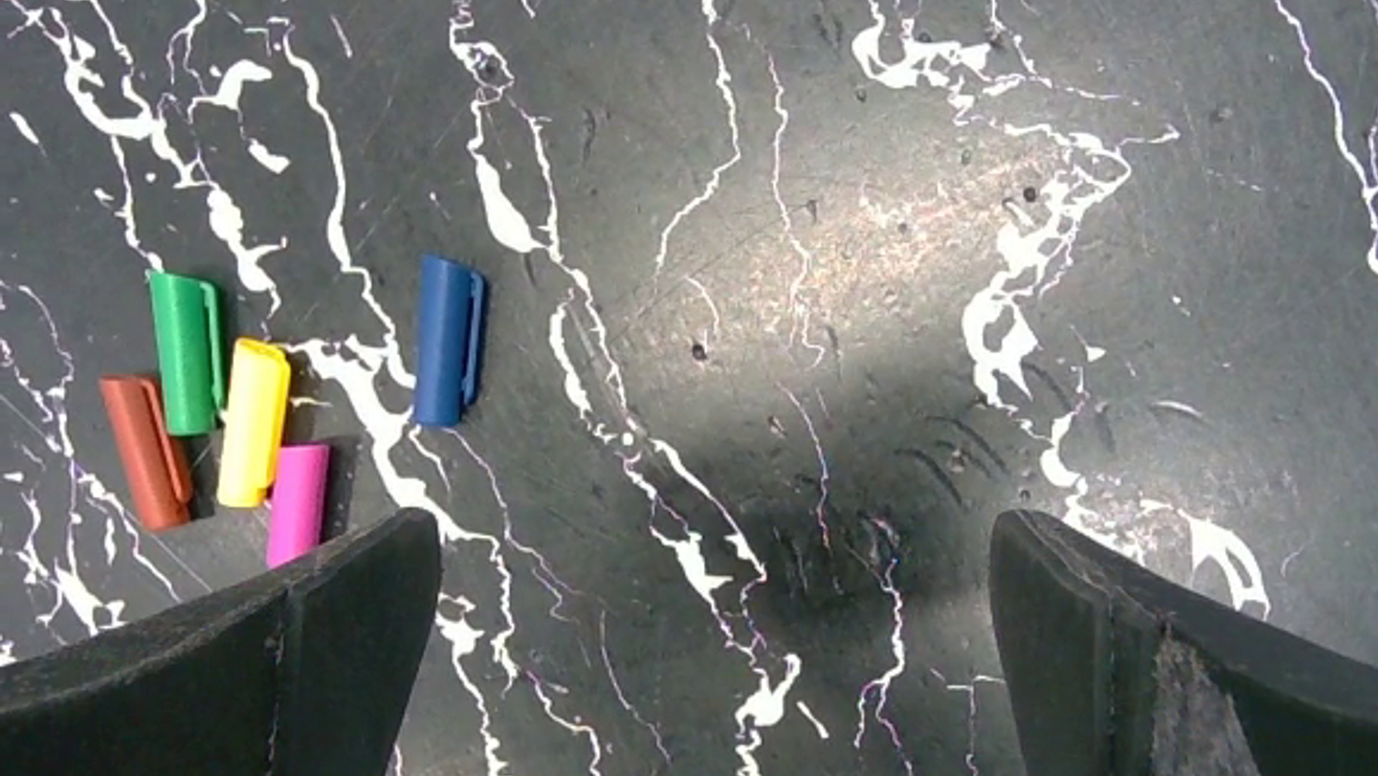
**Question:** The green cap at column 186, row 317: how long? I need it in m.
**Answer:** The longest visible dimension of the green cap at column 186, row 317 is 0.040 metres.

**Question:** Find the distance between the pink-purple cap at column 303, row 460 and the camera. I need it in m.
**Answer:** The camera sees the pink-purple cap at column 303, row 460 at a depth of 0.232 metres.

